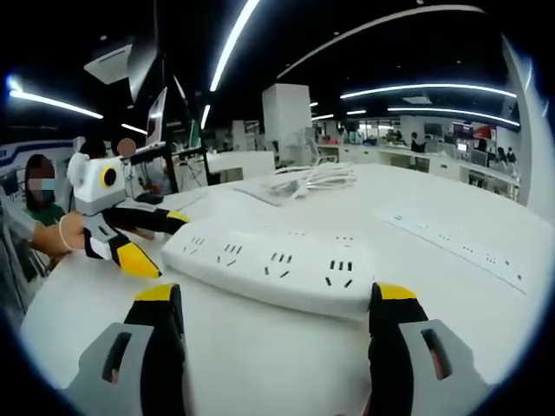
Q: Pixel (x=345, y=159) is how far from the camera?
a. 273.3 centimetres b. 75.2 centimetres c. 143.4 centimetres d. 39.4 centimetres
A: a. 273.3 centimetres
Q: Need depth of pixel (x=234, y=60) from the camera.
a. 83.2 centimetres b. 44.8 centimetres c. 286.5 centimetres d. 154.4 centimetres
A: c. 286.5 centimetres
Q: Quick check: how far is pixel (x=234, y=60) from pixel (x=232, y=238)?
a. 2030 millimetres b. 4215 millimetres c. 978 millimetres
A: b. 4215 millimetres
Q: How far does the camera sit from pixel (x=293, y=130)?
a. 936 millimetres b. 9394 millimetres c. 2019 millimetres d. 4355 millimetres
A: d. 4355 millimetres
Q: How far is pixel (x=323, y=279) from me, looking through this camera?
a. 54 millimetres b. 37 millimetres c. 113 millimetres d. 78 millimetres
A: c. 113 millimetres
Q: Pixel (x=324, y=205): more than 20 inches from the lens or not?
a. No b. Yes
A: a. No
